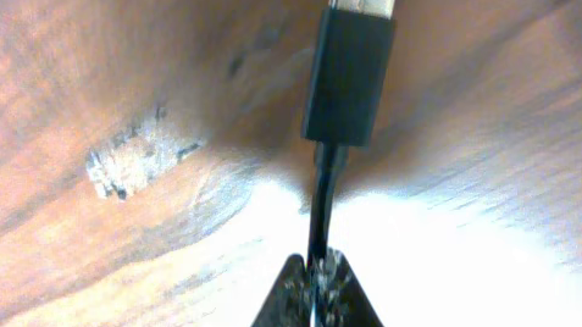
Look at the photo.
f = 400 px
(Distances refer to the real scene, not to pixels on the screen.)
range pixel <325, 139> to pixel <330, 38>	23 millimetres.
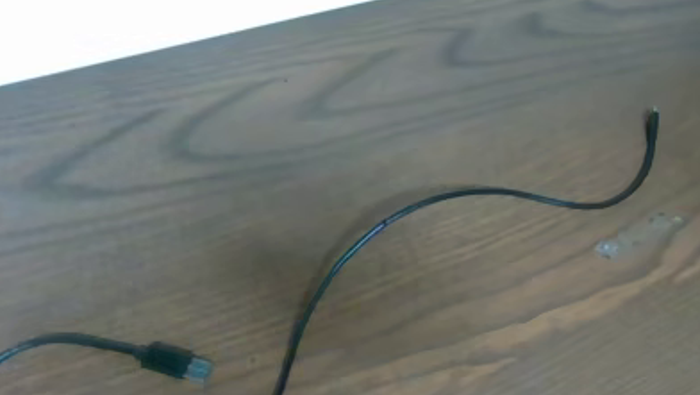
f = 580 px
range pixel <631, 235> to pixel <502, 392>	165 millimetres.
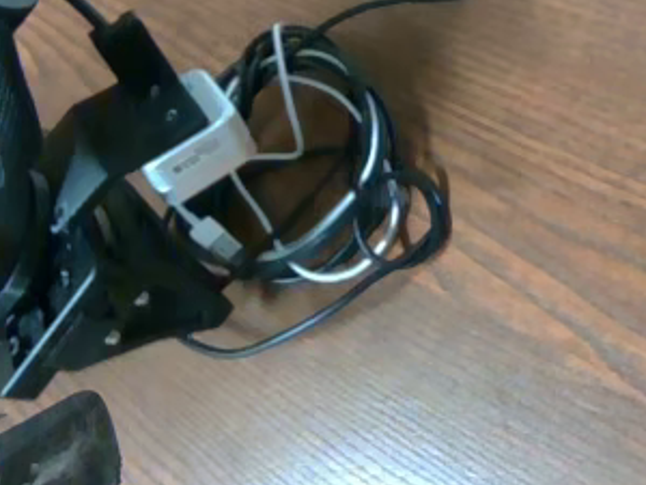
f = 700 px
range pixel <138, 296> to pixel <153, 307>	26 millimetres.
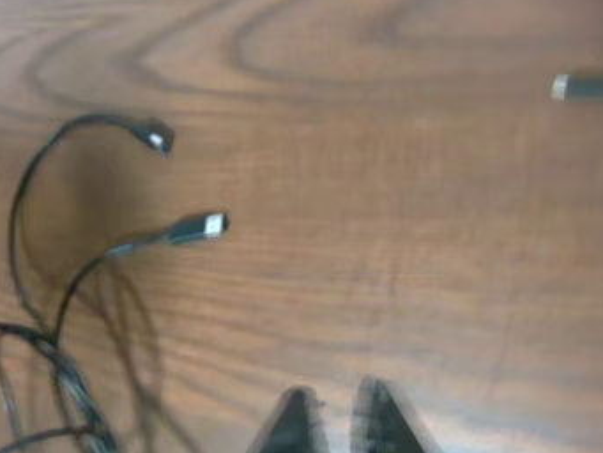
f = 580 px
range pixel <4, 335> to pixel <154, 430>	167 millimetres.
